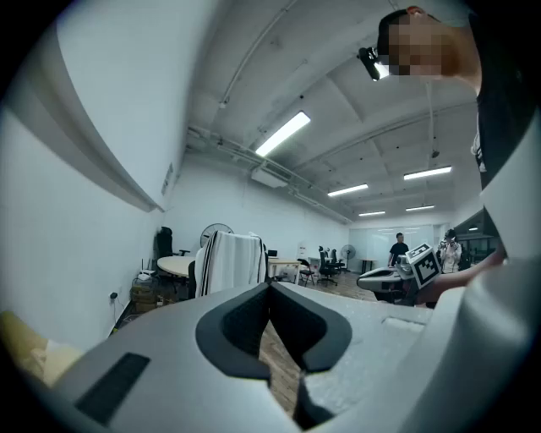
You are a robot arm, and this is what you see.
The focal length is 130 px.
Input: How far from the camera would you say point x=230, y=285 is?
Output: 64.1 centimeters.
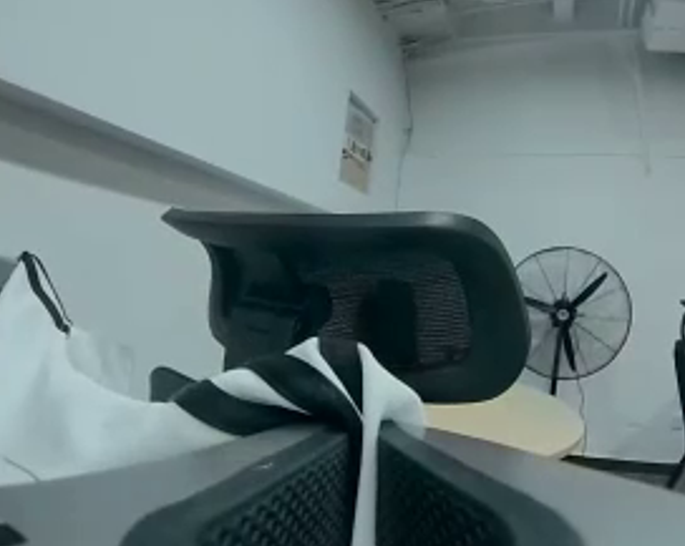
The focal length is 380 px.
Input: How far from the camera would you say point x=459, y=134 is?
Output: 269.2 centimeters.
